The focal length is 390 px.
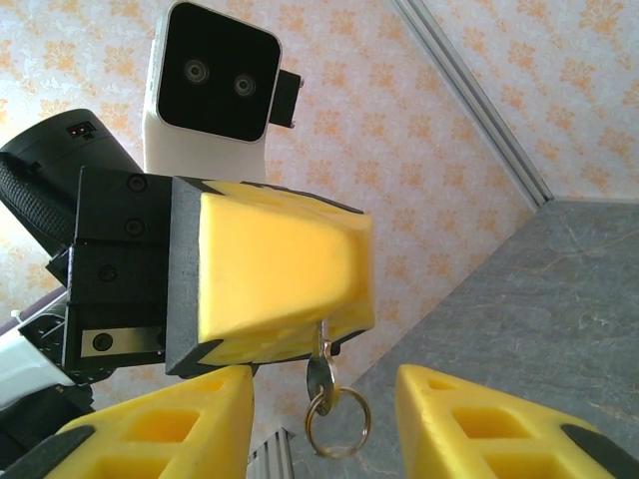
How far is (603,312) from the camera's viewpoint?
1.611 ft

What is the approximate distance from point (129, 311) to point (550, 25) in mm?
653

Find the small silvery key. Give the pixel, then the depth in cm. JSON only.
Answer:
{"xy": [321, 372], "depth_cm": 10.7}

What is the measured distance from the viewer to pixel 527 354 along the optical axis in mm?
521

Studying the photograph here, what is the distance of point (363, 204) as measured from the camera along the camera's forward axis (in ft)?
2.532

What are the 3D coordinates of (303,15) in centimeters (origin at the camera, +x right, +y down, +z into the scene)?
(-3.8, -40.4, 70.9)

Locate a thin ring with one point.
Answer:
(338, 422)

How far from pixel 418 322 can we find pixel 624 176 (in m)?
0.423

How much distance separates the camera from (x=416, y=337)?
2.374 ft

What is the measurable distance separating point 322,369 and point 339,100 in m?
0.699

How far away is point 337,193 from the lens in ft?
2.492

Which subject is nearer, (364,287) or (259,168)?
(364,287)

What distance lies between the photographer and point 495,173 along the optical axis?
81.6 cm

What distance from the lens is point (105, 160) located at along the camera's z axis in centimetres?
19.3

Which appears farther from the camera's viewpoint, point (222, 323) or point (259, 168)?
point (259, 168)

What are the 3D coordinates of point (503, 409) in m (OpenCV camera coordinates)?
(0.033, 0.031, 0.070)

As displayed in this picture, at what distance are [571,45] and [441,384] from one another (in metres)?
0.638

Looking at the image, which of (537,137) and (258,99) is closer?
(258,99)

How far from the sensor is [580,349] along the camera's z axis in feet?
1.550
